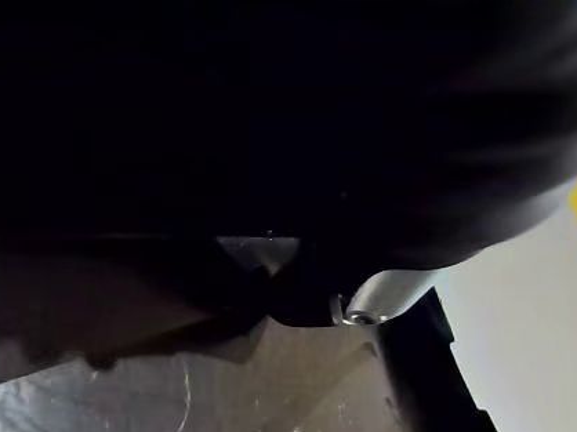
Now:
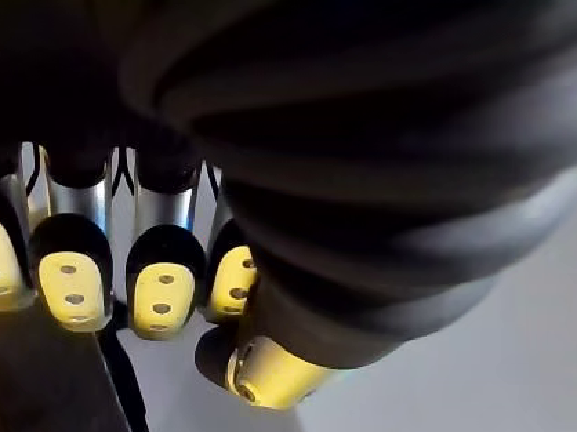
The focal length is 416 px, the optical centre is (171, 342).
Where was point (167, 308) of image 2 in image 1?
moved
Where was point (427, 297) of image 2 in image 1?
on the gripper
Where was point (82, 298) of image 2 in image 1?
moved
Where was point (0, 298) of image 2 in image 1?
moved
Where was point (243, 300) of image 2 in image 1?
moved
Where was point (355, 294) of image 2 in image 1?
on the gripper
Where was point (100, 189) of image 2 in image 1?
moved
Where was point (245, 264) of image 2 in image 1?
moved
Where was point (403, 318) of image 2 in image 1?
on the gripper
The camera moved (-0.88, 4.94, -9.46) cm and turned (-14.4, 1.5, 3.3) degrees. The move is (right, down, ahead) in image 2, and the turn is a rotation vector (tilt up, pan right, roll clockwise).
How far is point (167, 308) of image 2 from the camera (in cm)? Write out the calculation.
Match in image 1: it moved, so can't triangulate
Depth ≈ 11.1 cm
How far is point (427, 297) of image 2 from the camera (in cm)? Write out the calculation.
Match in image 1: it moves with the camera, so can't triangulate
Depth ≈ 6.5 cm
